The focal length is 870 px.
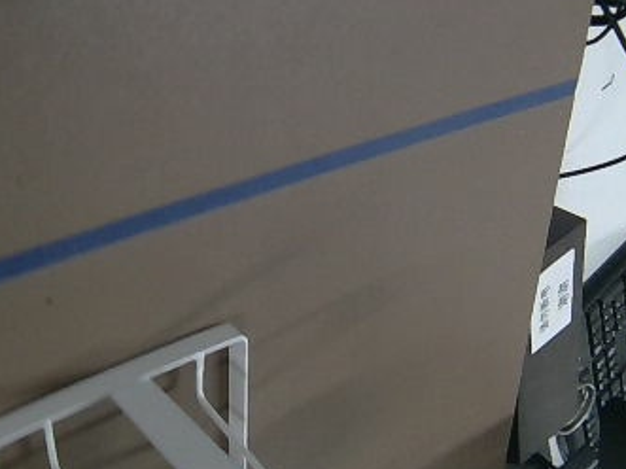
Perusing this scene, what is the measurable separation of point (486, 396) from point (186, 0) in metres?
0.389

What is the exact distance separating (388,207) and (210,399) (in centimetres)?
13.7

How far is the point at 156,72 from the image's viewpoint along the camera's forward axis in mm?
339

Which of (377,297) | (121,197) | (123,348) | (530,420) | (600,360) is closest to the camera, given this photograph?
(121,197)

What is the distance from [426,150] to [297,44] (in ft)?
0.379

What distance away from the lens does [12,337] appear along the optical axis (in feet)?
1.119

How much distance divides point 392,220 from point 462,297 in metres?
0.103

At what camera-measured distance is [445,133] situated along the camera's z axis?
0.474 meters

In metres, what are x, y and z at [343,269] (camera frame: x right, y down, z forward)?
(0.016, 0.018, 0.463)

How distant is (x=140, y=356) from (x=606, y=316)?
0.627m

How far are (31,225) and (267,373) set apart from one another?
0.171 m

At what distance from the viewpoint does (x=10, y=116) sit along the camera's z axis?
30.5 cm

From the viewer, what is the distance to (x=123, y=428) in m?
0.400

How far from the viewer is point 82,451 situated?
0.388 metres

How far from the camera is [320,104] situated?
1.326ft

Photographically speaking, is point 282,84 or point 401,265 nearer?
point 282,84

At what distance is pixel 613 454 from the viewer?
70.3cm

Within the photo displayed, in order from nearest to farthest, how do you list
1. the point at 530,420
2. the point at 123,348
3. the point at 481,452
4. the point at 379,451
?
1. the point at 123,348
2. the point at 379,451
3. the point at 481,452
4. the point at 530,420

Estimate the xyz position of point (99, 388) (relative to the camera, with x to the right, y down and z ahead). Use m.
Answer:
(-0.093, 0.067, 0.371)

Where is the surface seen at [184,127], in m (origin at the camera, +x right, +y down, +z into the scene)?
(-0.053, -0.044, 0.358)

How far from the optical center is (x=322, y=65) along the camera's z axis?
39.5 cm

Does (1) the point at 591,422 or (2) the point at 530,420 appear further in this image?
(1) the point at 591,422

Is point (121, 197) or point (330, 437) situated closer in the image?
point (121, 197)
